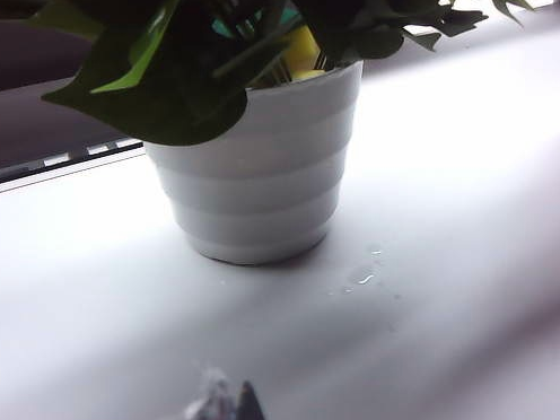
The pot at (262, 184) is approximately 12.6 cm in width.
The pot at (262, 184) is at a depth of 30.1 cm.
